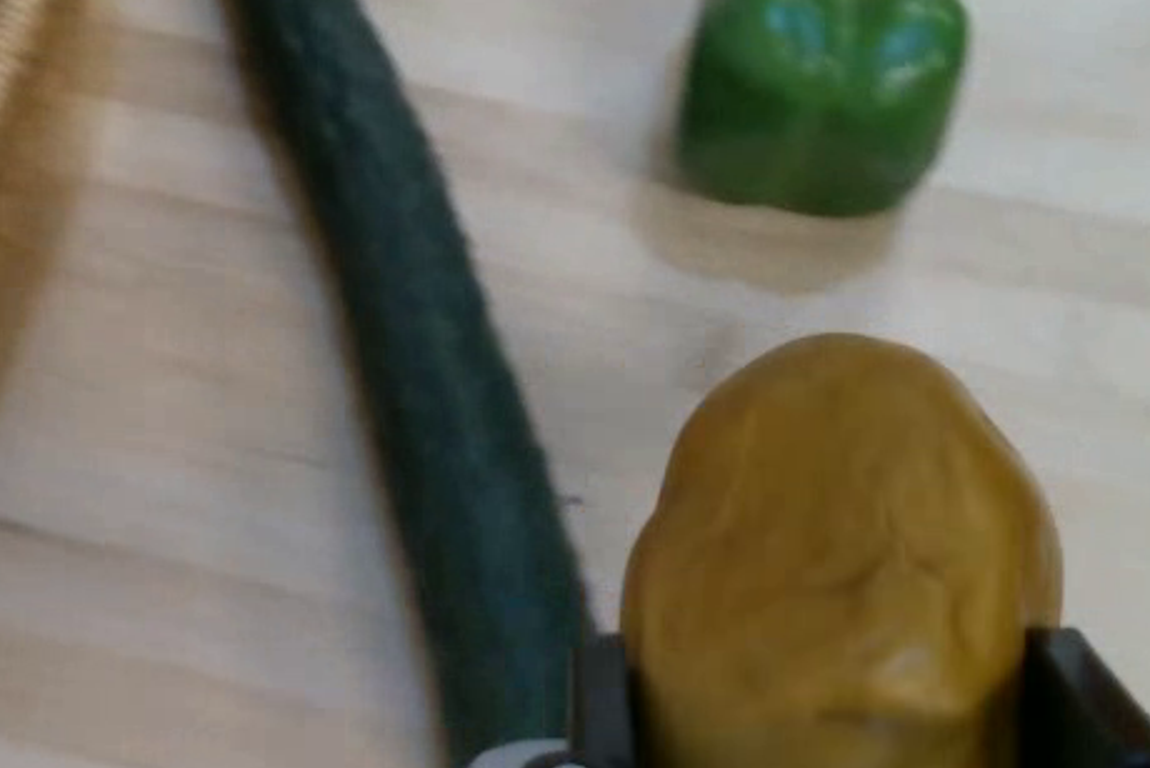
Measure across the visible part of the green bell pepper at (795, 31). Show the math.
True size ≈ 5.8 cm
Edges: (698, 15), (967, 60)
Apparent size = sqrt((967 - 698)^2 + (60 - 15)^2) = 273 px
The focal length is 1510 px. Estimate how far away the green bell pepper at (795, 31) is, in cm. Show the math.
Distance = focal length * true size / apparent size = 1510 * 5.8 / 273 = 32.1 cm
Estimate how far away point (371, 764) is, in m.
0.34
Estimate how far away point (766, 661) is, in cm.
16.3
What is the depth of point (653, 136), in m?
0.40
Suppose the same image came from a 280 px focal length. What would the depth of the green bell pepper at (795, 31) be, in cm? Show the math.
Distance = focal length * true size / apparent size = 280 * 5.8 / 273 = 5.9 cm
